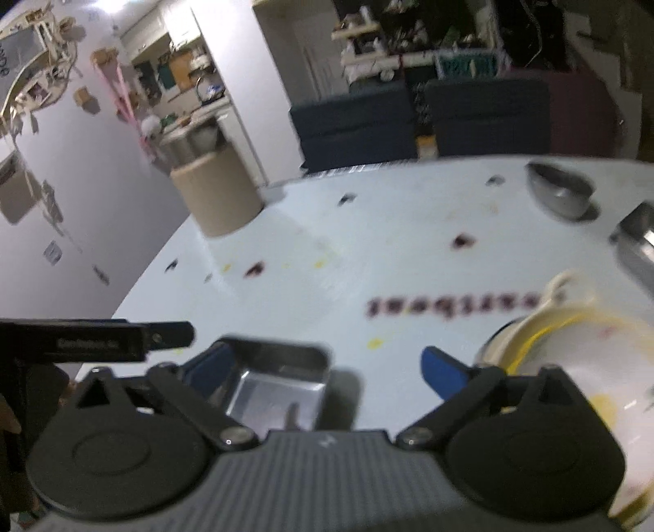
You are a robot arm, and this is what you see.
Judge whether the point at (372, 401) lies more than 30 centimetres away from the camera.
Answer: nope
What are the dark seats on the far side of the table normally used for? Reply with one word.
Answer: Sitting
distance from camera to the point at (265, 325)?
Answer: The image puts the point at (265, 325) at a depth of 36.6 centimetres.
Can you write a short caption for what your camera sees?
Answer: A robot gripper reaches over a white table with metal containers, pale bowls and a row of small dark red pieces.
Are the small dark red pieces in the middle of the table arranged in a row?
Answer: Yes, they're in a row.
